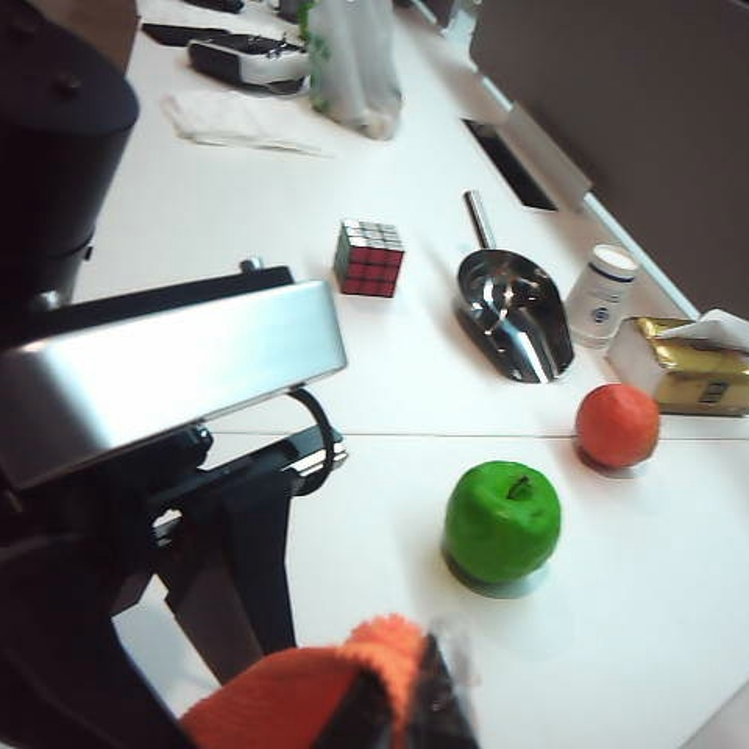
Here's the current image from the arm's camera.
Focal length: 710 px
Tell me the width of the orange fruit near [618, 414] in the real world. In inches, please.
2.8

